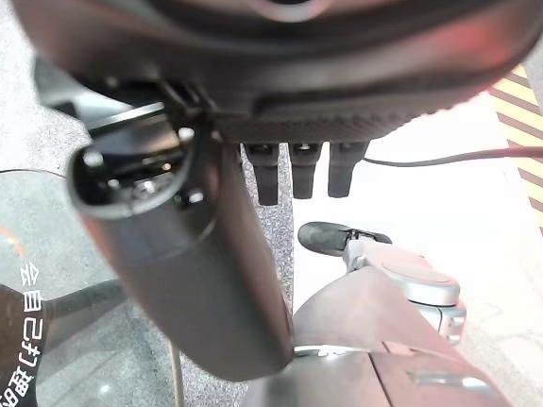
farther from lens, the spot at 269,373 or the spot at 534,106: The spot at 534,106
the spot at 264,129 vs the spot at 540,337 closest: The spot at 264,129
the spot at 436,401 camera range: 7.9 cm
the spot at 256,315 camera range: 7.6 cm
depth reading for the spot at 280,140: 7.5 cm
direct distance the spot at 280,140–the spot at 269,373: 7.4 cm
